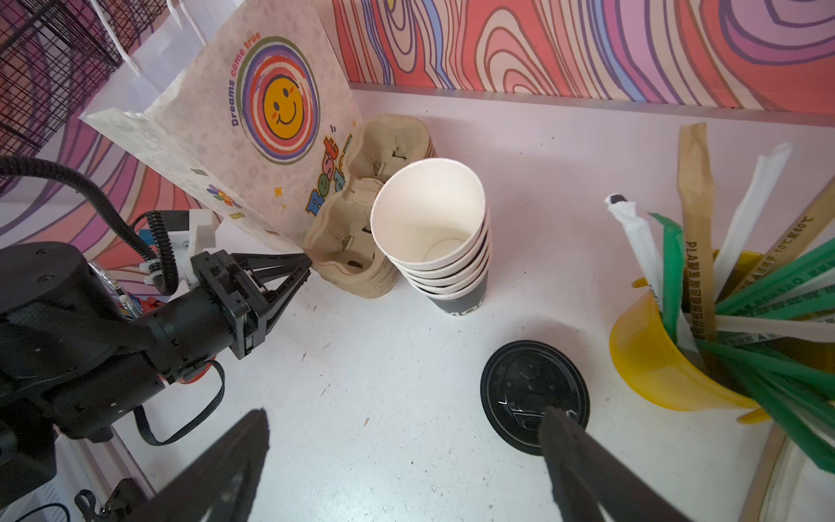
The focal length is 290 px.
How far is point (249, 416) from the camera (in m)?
0.09
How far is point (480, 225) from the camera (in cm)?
21.3
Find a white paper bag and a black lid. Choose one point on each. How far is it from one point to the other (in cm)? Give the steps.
White paper bag: pixel (245, 127), depth ≈ 29.1 cm
Black lid: pixel (532, 379), depth ≈ 28.4 cm
Difference in the image plane ≈ 36.6 cm
Depth difference = 29.1 − 28.4 = 0.7 cm
Total distance = √(difference in the image plane² + depth difference²) = √(36.6² + 0.7²) = 36.6 cm
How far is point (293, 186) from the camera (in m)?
0.36
